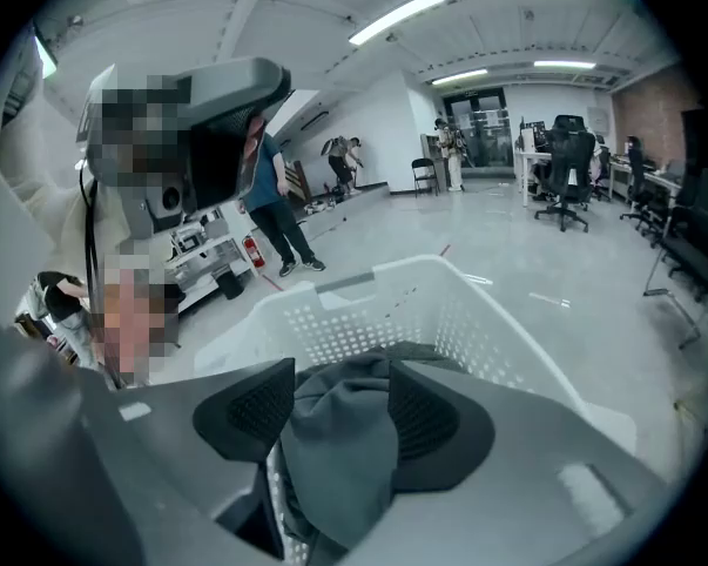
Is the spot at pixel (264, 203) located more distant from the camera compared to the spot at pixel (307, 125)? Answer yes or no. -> No.
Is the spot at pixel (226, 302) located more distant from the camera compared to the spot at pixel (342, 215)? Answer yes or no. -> No.
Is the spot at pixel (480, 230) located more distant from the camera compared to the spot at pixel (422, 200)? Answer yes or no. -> No.
